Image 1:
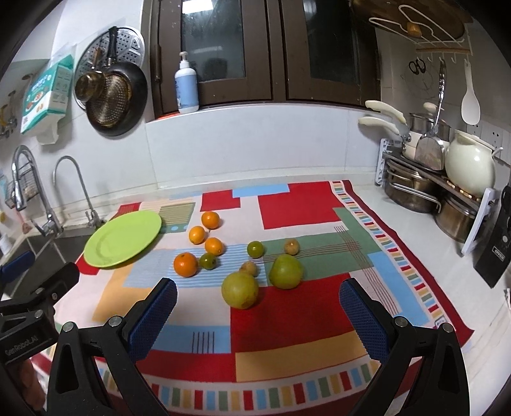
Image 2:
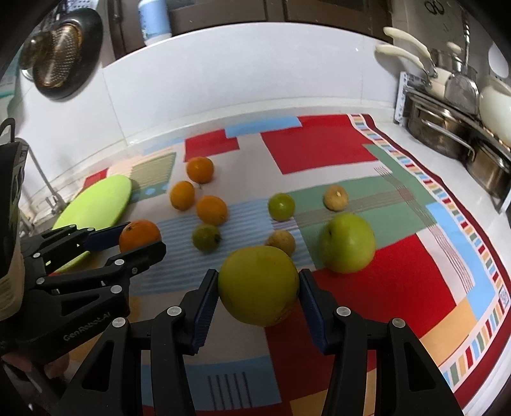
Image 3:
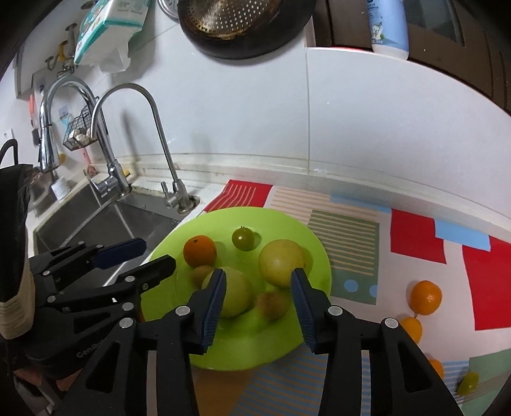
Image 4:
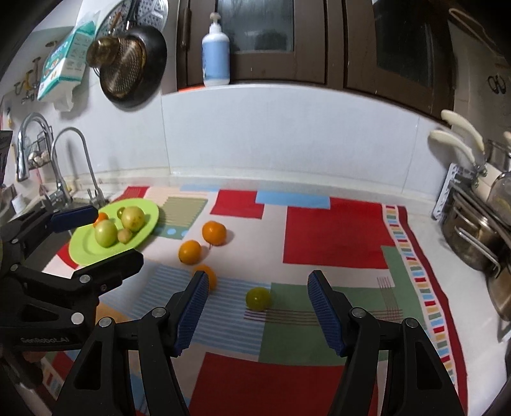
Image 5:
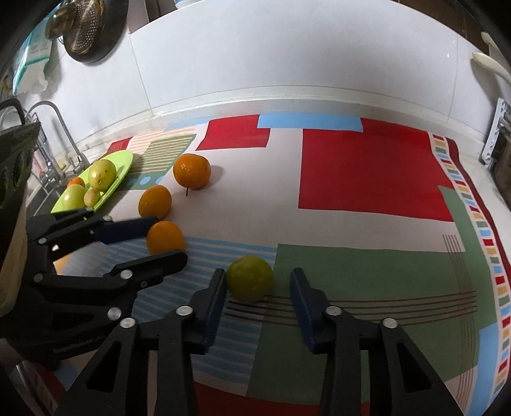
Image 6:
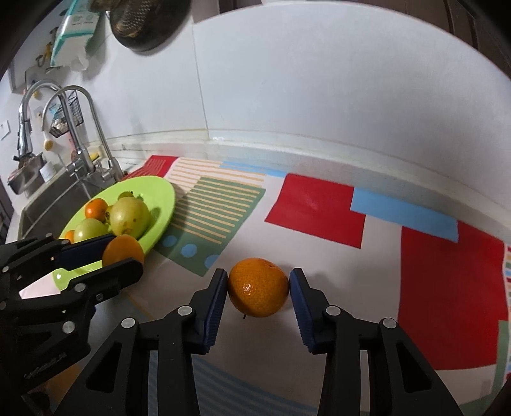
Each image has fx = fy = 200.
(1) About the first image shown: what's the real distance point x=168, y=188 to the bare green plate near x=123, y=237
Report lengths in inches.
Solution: around 8.0 inches
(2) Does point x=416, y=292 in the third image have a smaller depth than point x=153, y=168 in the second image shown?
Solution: yes
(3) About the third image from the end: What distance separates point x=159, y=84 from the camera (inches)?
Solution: around 12.7 inches
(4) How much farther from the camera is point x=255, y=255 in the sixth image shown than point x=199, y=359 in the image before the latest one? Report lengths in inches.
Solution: 3.2 inches
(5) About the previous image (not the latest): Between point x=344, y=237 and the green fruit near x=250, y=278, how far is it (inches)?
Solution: around 3.2 inches
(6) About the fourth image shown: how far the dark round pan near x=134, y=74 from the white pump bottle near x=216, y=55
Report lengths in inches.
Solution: around 7.2 inches
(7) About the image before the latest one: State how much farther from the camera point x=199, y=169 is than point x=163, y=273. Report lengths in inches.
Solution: around 2.6 inches
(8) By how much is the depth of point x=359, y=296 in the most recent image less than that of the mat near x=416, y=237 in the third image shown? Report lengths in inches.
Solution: 3.2 inches
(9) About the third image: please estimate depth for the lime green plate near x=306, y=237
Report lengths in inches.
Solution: around 9.1 inches
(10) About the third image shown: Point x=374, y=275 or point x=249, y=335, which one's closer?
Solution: point x=249, y=335
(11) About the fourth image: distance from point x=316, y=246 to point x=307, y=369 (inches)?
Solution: around 7.5 inches
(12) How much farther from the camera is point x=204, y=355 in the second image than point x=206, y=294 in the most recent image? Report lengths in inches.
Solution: 1.2 inches
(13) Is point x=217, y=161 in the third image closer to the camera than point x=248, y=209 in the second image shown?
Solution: no
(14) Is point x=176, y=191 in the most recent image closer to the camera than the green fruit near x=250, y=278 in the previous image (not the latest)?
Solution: no
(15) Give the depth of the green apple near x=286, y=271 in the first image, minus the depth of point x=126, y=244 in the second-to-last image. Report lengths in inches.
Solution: 3.5 inches
